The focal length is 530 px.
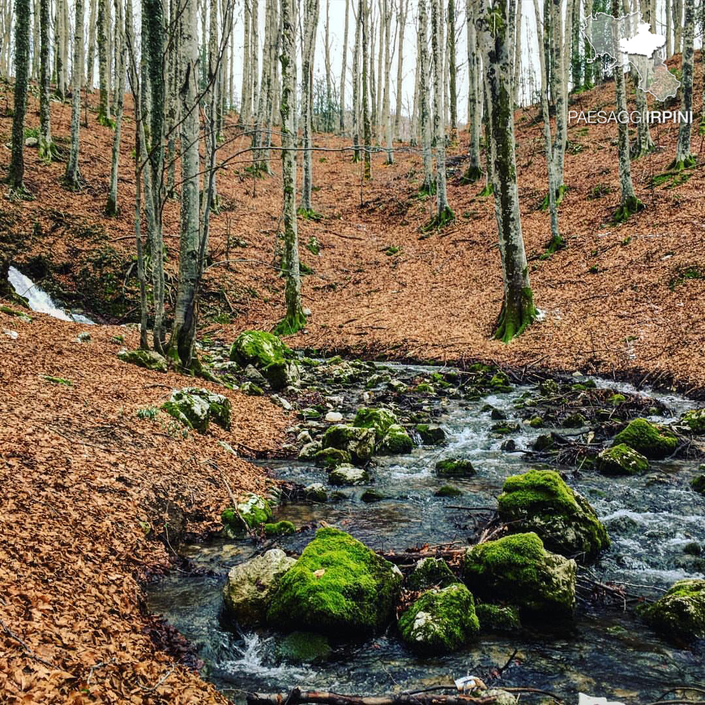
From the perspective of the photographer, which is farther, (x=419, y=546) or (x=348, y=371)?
(x=348, y=371)

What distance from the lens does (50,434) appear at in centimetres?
481

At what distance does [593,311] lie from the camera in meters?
11.8

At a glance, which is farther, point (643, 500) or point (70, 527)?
point (643, 500)

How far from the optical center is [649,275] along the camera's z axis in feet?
40.1

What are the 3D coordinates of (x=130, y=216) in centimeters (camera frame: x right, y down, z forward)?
(-721, -442, 1717)

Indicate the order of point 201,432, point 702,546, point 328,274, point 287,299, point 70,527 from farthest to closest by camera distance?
point 328,274, point 287,299, point 201,432, point 702,546, point 70,527

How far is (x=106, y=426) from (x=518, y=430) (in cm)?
554

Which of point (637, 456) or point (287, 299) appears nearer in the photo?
point (637, 456)

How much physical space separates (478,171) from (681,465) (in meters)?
21.9

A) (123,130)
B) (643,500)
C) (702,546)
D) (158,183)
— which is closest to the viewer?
(702,546)

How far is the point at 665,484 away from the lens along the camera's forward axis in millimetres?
5652

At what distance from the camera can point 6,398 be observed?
5.35 metres

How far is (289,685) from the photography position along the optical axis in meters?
3.02

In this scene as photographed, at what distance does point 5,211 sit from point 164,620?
48.4ft

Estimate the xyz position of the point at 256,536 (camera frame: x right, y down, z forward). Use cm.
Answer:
(-86, 166, 478)

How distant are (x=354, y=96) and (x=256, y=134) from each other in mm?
10568

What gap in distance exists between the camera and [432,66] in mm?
25141

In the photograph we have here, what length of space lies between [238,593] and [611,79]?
39468 millimetres

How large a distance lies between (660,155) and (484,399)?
52.0 ft

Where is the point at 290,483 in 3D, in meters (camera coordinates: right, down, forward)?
(-0.71, 1.48, 6.00)

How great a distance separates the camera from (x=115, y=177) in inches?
642

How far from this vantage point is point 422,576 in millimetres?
3893
